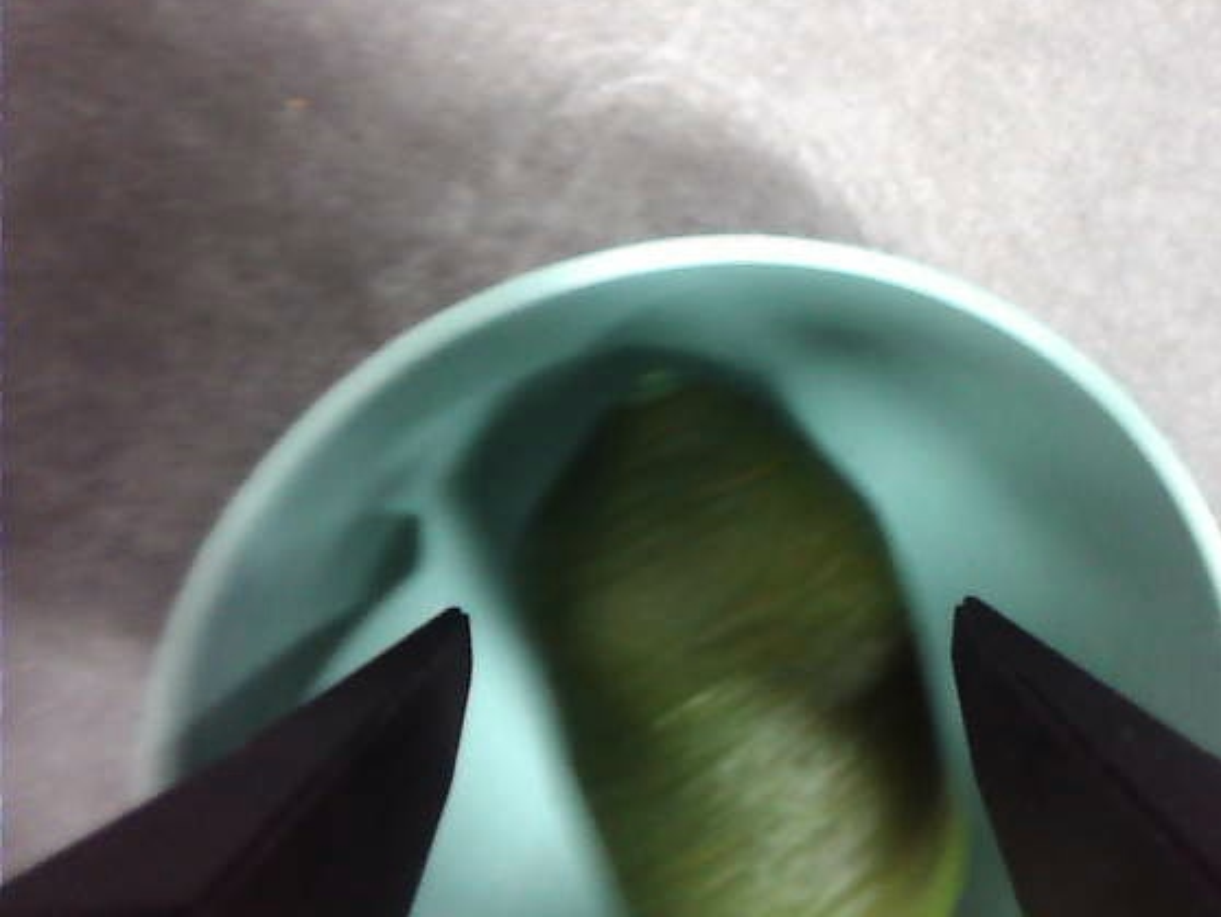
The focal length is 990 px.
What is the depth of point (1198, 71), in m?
0.17
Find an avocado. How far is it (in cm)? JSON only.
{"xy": [736, 664], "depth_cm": 11.0}
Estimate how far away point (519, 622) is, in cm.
15.1
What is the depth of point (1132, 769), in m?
0.08
